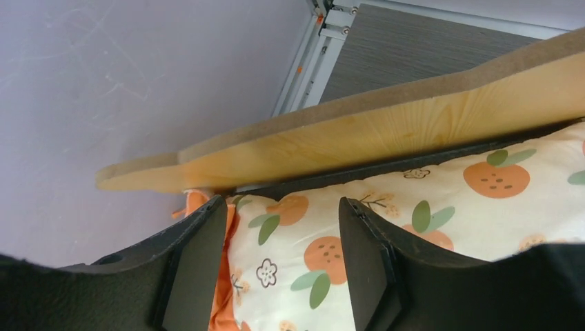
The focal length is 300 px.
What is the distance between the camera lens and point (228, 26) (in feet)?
1.046

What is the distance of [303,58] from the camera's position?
0.458 meters

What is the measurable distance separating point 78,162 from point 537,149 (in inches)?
13.84

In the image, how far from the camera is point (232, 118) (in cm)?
39.0

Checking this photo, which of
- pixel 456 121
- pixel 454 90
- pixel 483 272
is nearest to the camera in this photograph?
pixel 483 272

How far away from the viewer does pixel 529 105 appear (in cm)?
17.1

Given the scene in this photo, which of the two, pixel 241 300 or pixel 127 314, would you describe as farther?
pixel 241 300

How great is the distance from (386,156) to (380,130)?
0.101 meters

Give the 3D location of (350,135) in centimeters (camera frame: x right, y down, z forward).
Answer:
(3.5, -1.8, 17.8)

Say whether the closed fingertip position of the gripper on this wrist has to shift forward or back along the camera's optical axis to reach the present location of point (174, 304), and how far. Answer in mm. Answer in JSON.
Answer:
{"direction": "back", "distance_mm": 74}

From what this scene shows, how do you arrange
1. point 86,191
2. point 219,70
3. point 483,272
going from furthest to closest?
point 219,70
point 86,191
point 483,272

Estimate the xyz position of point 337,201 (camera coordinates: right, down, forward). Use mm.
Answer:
(39, 30, 256)

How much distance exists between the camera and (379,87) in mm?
391

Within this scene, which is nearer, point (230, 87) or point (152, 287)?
point (152, 287)

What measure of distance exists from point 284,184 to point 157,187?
0.135m

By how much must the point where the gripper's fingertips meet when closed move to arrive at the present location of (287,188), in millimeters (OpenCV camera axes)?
(-3, 7, 184)

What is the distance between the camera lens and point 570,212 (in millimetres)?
188

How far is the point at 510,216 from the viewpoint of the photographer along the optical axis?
0.641ft

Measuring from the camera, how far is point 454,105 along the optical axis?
0.148 metres

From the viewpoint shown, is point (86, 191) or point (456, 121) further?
point (86, 191)

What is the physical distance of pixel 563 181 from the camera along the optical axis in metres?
0.198

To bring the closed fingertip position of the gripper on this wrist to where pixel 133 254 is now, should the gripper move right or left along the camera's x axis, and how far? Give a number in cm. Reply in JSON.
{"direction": "left", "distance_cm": 3.9}

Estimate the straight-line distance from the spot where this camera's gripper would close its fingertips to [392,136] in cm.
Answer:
8.9

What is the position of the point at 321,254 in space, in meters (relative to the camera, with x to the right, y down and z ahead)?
(0.023, 0.069, 0.232)

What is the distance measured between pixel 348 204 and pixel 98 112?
0.213 m

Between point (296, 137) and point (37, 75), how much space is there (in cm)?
17.3

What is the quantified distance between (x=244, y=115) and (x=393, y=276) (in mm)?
361
